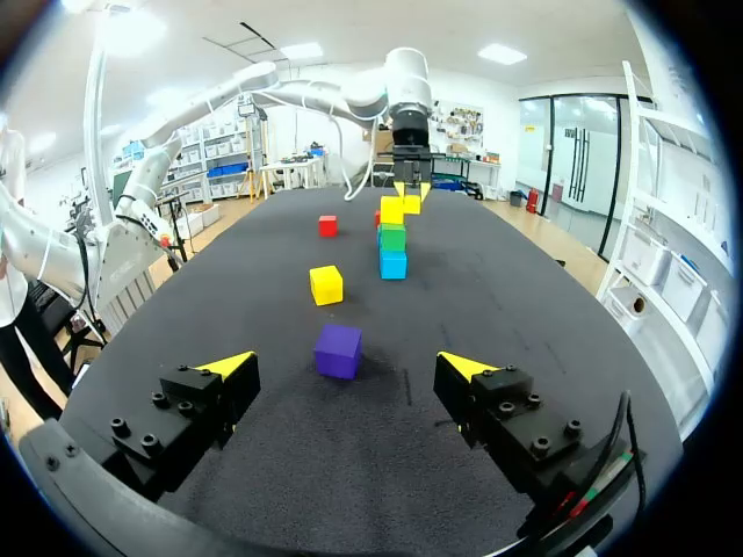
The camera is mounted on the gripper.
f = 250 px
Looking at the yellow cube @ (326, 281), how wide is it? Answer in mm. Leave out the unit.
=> 32
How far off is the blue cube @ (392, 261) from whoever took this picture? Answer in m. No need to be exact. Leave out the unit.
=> 0.30
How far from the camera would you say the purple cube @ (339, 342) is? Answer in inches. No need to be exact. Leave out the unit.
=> 7
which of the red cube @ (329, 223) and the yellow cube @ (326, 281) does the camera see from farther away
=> red cube
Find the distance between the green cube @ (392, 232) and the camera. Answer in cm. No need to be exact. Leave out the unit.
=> 30
